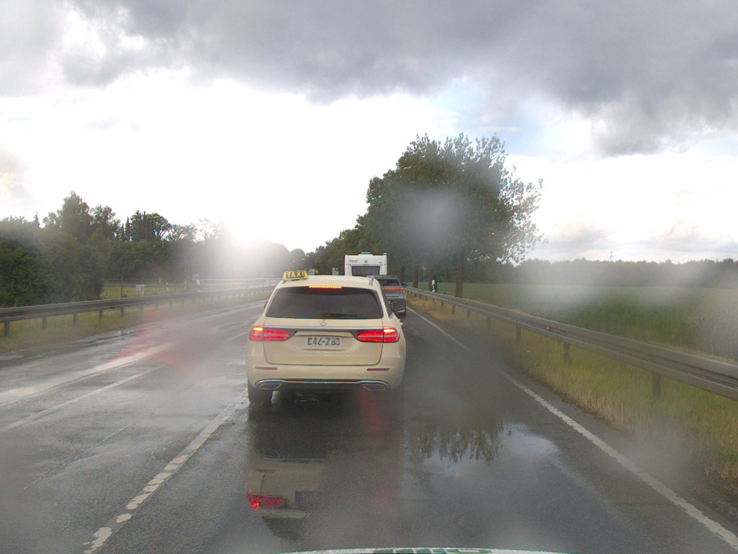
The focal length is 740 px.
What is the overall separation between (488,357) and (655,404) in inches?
236

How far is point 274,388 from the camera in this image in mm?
7793

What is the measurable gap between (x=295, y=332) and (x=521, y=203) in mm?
42087

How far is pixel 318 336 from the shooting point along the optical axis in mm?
7840

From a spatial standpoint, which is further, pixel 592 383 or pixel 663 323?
pixel 663 323

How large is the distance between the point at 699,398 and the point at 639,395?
0.73 metres

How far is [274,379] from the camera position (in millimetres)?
7766

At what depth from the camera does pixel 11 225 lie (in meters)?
47.2

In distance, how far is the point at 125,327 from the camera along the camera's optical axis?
73.5ft

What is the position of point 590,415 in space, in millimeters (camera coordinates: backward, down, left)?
(-8110, 1452, -2429)

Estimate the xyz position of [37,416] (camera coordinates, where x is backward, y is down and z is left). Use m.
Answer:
(-8.17, 1.43, 3.58)

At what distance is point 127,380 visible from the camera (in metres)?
10.9

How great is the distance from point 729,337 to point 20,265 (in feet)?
128

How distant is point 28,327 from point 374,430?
51.7 ft

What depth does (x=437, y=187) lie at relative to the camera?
178ft

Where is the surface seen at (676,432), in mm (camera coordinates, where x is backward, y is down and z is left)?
(-6800, 1366, -2847)

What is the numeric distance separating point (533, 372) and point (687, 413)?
374 centimetres

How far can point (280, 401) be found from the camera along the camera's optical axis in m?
7.76

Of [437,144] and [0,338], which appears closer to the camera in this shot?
[0,338]

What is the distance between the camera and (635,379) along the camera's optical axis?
416 inches

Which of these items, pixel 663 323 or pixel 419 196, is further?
pixel 419 196

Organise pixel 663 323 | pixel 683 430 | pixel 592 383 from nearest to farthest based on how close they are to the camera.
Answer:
pixel 683 430, pixel 592 383, pixel 663 323

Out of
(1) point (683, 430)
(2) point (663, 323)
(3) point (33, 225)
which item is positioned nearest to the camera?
(1) point (683, 430)
